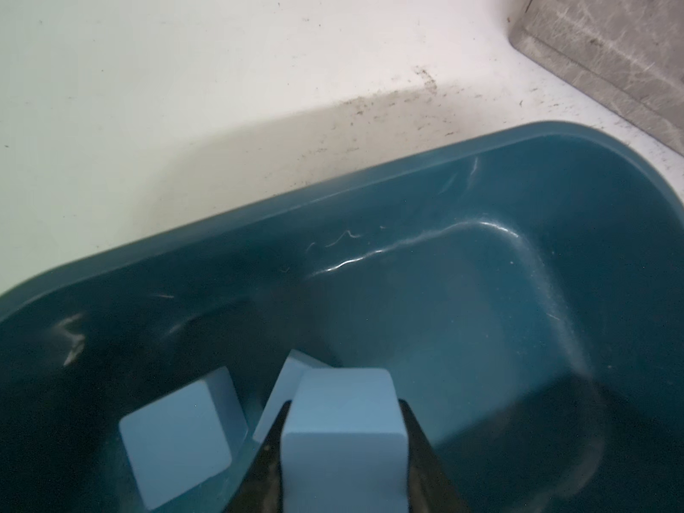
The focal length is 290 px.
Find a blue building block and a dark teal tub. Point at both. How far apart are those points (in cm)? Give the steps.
Blue building block: at (182, 437), depth: about 10.0 cm
Dark teal tub: at (501, 266), depth: about 15.9 cm
Difference across the image: about 15.2 cm
Depth difference = 15.9 - 10.0 = 5.9 cm
Straight-line distance = sqrt(difference across the image^2 + depth difference^2) = sqrt(15.2^2 + 5.9^2) = 16.3 cm
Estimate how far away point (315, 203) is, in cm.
8.7
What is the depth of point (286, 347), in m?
0.136
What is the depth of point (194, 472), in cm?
9.9
